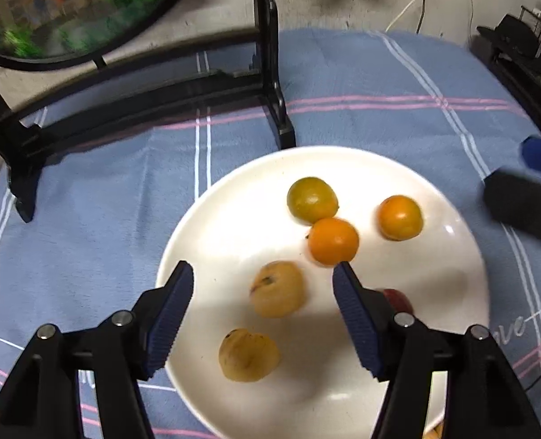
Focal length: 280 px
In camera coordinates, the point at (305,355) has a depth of 18 cm.
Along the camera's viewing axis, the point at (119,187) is 26 cm out.
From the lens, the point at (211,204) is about 22 cm away.
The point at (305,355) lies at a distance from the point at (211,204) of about 14 cm.
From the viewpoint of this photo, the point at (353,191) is 23 cm away.
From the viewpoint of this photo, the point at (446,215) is 21 cm away.
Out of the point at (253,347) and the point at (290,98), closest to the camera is the point at (253,347).
